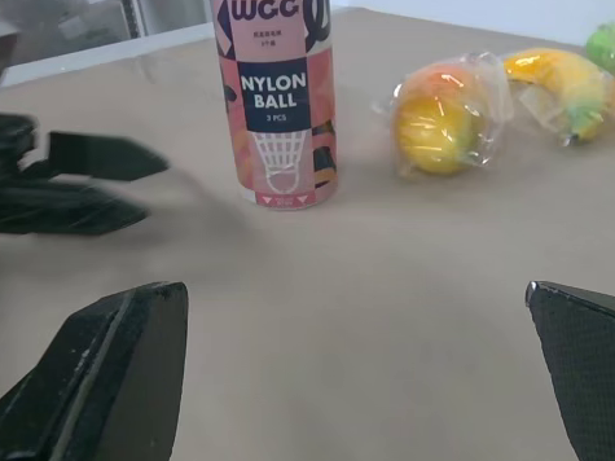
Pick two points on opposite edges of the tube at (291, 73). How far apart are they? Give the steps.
True size ≈ 6.5 cm
Opposite edges: (222, 77), (333, 71)
Apparent size = √((333 - 222)² + (77 - 71)²) = 111 px
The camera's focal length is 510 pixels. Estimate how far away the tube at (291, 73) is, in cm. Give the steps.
Depth = focal length · true size / apparent size = 510 · 6.5 / 111 = 29.9 cm
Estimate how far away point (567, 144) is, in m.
0.37
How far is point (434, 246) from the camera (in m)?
0.28
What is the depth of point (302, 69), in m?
0.28
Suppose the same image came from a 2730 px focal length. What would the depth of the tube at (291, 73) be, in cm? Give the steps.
Depth = focal length · true size / apparent size = 2730 · 6.5 / 111 = 159.9 cm
